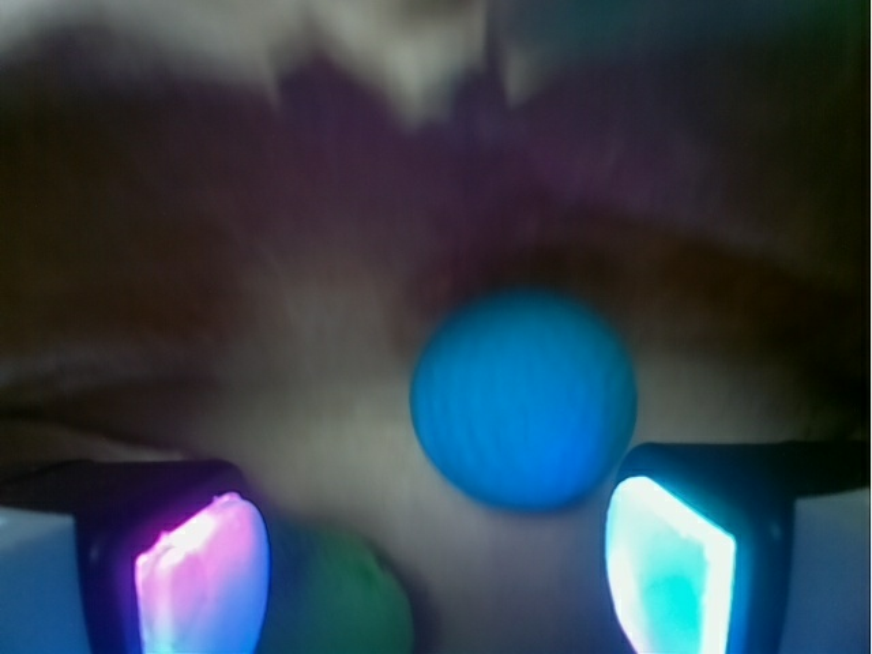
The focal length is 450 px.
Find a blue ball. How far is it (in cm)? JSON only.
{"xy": [522, 398], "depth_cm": 7.0}
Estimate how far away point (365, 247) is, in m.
0.09
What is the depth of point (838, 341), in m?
0.09
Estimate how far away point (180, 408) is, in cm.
11.2
